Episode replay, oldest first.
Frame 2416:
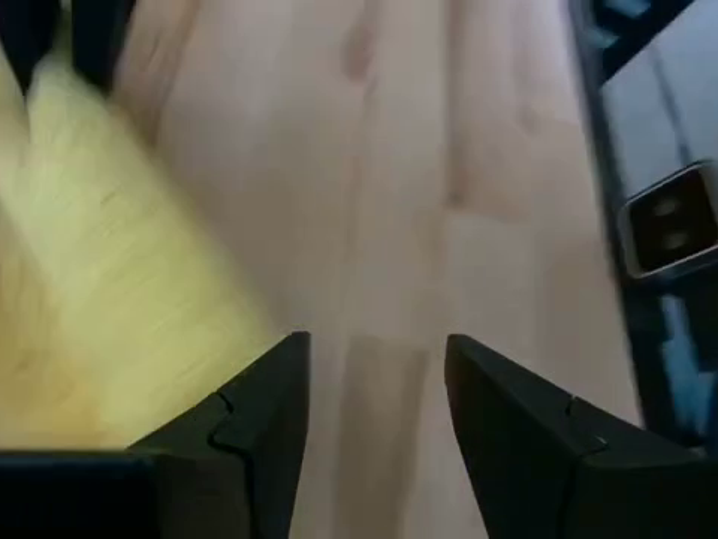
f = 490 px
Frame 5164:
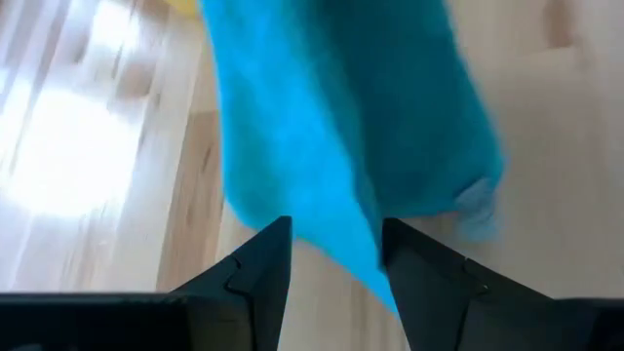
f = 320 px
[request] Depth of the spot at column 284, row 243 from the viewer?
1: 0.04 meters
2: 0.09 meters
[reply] 2: 0.09 meters
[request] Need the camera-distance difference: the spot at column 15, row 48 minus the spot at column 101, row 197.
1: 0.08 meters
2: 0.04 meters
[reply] 1: 0.08 meters
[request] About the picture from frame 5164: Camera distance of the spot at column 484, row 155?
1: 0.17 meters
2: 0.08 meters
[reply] 1: 0.17 meters
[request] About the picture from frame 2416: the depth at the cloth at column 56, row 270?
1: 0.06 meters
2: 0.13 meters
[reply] 2: 0.13 meters
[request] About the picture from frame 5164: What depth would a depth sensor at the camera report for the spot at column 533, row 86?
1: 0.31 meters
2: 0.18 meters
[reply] 2: 0.18 meters
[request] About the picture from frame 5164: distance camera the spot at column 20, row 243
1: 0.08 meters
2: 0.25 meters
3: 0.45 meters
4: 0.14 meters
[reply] 2: 0.25 meters
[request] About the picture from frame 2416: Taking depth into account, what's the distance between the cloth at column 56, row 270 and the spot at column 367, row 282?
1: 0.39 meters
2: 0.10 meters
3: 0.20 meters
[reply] 2: 0.10 meters
